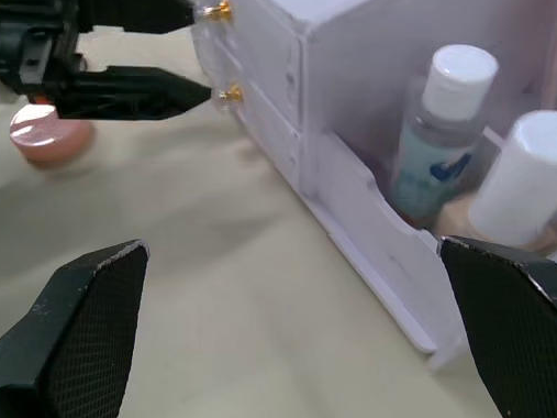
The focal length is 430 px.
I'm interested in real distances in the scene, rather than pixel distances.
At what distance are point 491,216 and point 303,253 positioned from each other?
111mm

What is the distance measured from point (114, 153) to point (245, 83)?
111 mm

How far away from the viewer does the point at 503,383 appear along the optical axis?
0.080 metres

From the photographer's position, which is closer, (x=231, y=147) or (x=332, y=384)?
(x=332, y=384)

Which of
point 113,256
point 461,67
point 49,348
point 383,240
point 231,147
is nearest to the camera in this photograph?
point 49,348

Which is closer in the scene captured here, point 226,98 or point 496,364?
point 496,364

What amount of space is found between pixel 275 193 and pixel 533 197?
152mm

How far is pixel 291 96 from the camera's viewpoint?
0.193 metres

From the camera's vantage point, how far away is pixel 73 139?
28.9cm

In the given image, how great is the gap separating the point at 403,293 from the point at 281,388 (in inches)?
2.83

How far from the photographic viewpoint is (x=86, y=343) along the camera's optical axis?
0.065 m

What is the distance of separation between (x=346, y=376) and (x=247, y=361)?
4.7 cm

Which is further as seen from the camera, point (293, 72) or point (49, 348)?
point (293, 72)

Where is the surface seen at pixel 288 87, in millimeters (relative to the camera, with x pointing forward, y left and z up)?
(190, -4, 53)

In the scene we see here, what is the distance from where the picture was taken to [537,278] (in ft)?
0.240

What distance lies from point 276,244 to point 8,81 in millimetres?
158

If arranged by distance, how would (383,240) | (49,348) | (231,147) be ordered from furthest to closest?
(231,147) → (383,240) → (49,348)

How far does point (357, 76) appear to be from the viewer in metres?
0.194

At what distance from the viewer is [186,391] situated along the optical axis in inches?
7.92

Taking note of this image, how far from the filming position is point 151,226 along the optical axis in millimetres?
255

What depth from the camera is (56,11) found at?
197 mm

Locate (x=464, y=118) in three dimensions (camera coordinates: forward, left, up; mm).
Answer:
(163, -69, 34)

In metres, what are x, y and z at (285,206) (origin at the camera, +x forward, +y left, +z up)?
(0.259, -0.004, 0.002)
